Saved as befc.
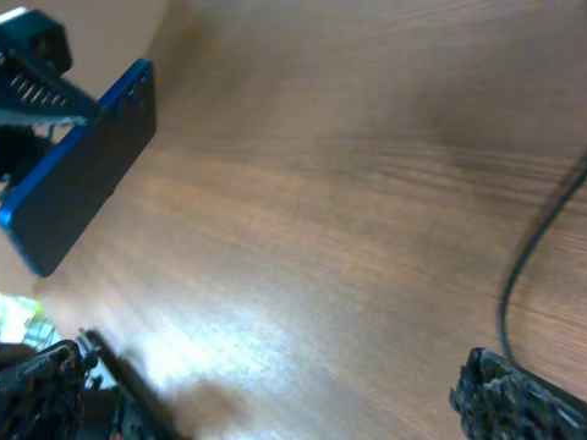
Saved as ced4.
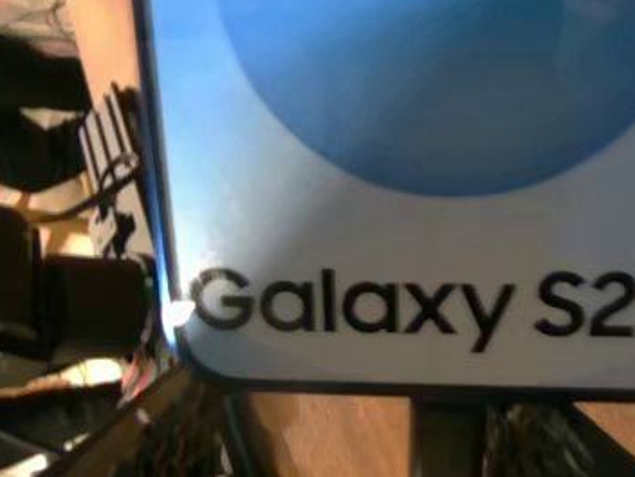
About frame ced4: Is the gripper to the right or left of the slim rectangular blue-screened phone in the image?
Left.
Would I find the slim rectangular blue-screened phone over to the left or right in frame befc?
Left.
